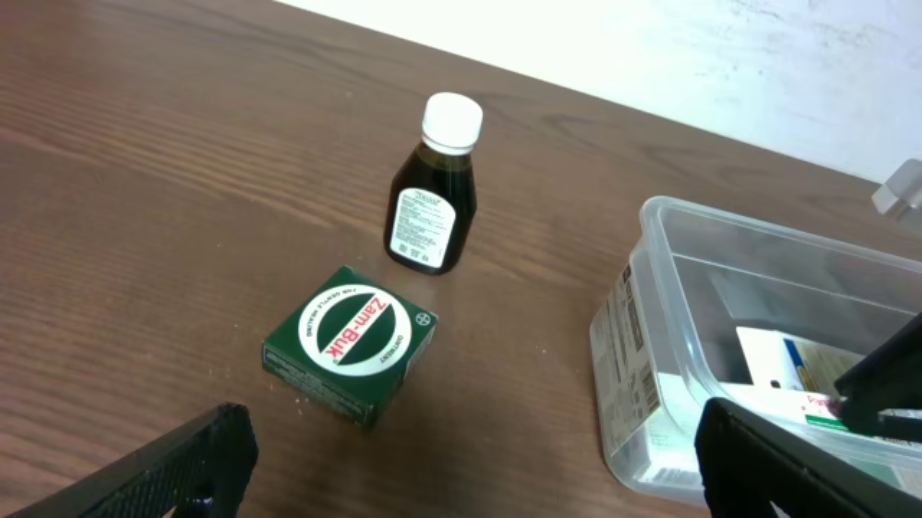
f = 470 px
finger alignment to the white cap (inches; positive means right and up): [-0.2, 1.3]
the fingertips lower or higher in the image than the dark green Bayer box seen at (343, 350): lower
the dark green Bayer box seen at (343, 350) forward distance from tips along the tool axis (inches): 4.5
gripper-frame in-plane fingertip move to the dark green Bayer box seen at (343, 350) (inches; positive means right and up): [-2.3, -2.7]
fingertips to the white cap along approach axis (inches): 7.0
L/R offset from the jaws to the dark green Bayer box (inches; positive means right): -2.3
